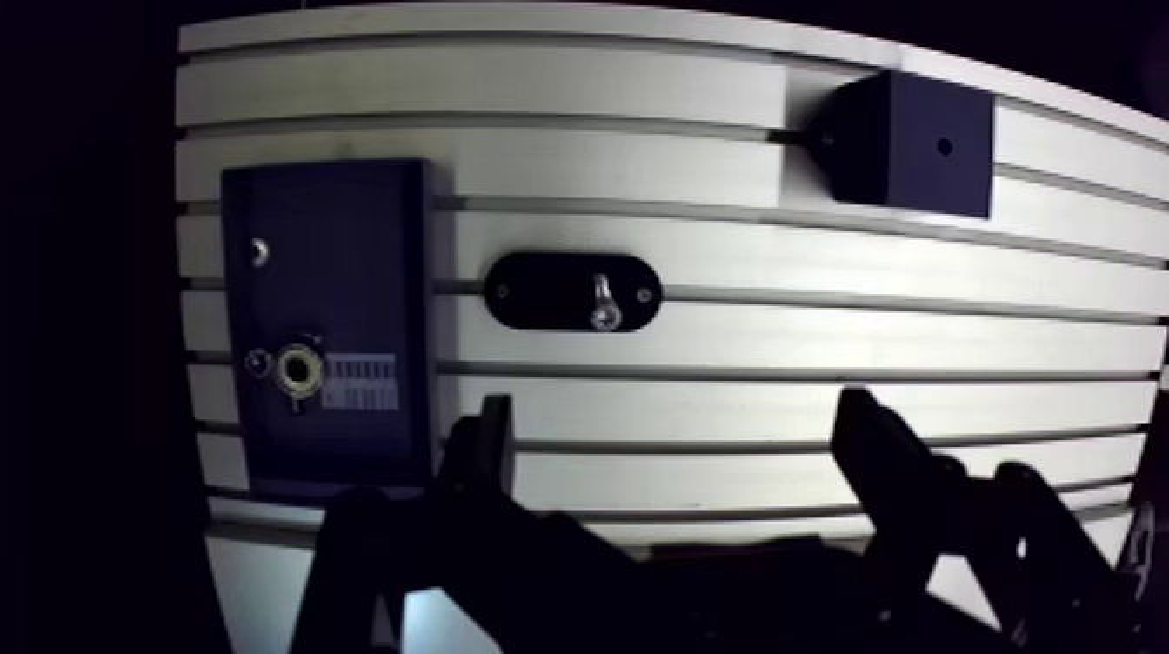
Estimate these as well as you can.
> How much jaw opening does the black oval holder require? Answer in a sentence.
It measures about 4.6 cm.
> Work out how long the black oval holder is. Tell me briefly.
Around 10.6 cm long.
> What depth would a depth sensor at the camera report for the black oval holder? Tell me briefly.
About 38.7 cm.
